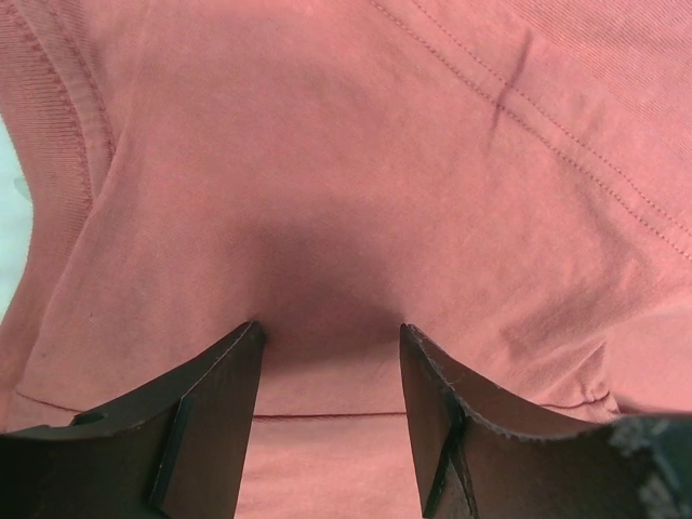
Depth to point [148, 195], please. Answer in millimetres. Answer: About 133 mm from the camera.
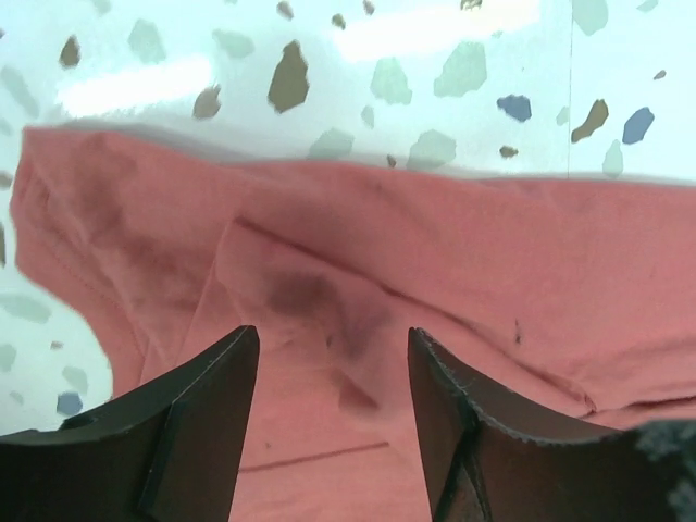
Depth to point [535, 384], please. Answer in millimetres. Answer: About 211 mm from the camera.
